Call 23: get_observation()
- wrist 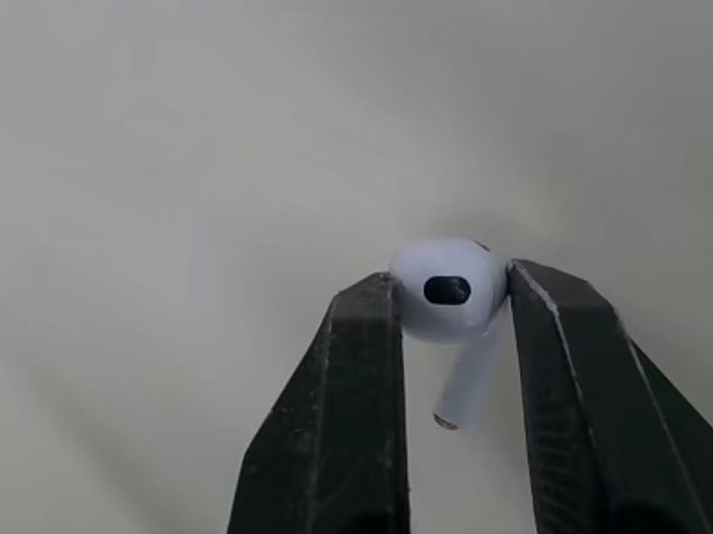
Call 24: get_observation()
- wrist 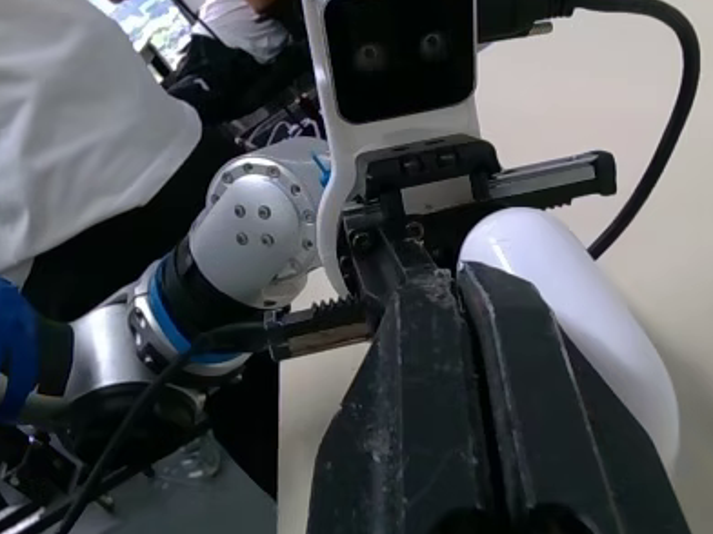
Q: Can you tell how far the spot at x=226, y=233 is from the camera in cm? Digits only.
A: 33.0
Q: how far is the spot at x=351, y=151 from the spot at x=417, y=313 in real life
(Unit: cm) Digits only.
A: 13.2
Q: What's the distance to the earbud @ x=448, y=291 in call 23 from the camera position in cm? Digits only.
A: 9.6
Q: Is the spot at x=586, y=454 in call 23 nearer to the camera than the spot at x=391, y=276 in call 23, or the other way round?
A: spot at x=586, y=454 in call 23
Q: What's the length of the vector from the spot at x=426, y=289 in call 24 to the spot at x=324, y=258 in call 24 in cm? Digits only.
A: 14.3
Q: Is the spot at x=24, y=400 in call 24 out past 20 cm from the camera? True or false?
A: True
